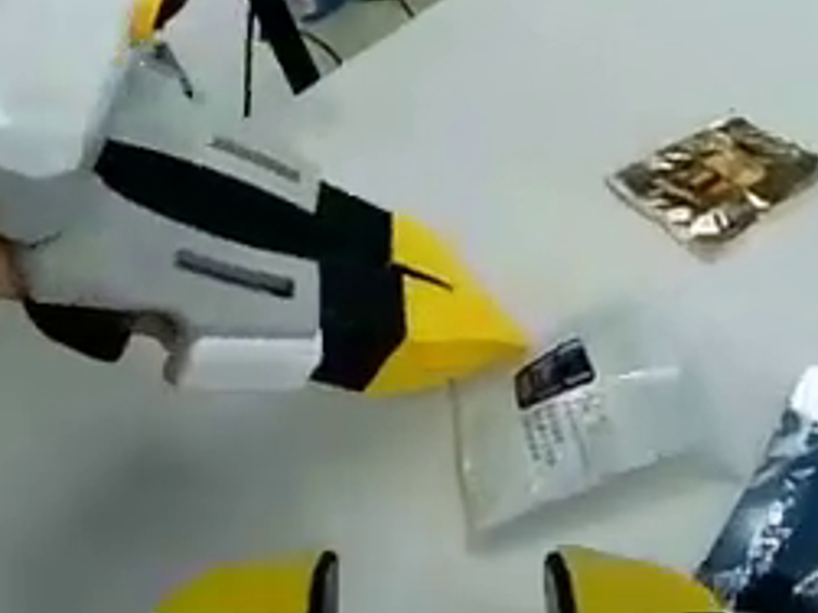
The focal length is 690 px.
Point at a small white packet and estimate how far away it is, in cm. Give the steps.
Location: (607, 402)
Edges: (461, 447), (693, 370)
Apparent size = sqrt((693 - 461)^2 + (447 - 370)^2) = 244 px
Actual size: about 6.5 cm
Depth = focal length * actual size / apparent size = 690 * 6.5 / 244 = 18.4 cm
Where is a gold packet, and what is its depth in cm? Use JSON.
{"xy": [718, 180], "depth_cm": 22.7}
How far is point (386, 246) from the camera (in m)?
0.185
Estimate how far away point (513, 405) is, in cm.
18.4
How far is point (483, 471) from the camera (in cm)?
16.9
